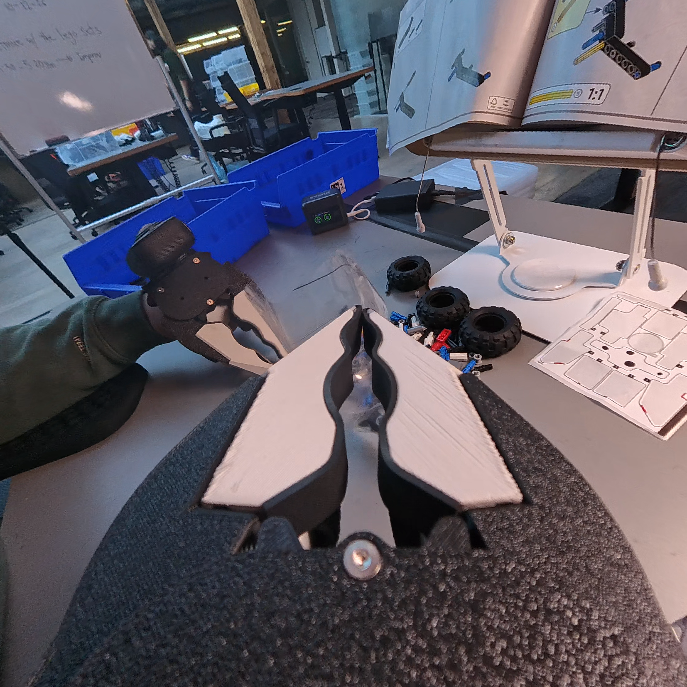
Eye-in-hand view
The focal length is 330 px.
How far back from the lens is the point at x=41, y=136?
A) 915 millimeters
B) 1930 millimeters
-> B
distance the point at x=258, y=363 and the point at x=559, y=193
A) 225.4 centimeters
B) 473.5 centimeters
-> A
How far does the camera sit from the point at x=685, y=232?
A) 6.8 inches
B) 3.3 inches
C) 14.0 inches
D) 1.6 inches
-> C
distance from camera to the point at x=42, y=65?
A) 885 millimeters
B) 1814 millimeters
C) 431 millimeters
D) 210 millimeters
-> B
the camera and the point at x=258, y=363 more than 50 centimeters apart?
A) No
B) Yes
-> A
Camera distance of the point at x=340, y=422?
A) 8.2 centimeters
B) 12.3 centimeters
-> A
